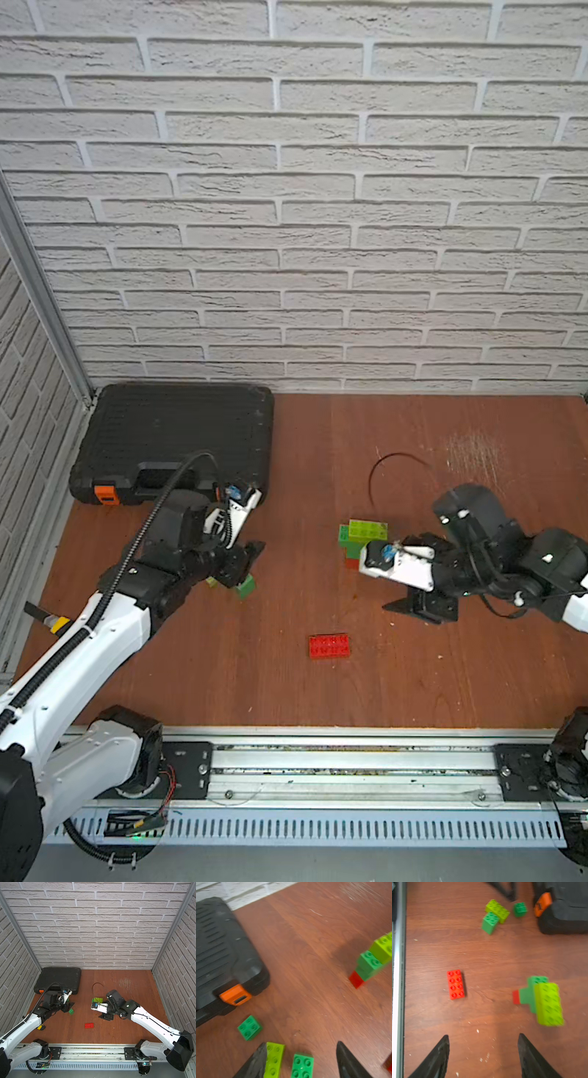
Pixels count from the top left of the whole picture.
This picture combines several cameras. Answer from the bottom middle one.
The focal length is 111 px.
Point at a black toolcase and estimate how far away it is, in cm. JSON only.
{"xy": [198, 957], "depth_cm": 21.7}
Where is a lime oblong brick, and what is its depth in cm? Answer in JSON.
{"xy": [274, 1060], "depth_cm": 19.3}
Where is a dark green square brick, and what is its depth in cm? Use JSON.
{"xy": [302, 1065], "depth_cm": 17.3}
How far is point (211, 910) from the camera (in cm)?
27.8
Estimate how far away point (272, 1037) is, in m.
0.226
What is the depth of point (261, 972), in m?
0.212
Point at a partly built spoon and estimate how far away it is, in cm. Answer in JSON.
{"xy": [386, 952], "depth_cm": 16.2}
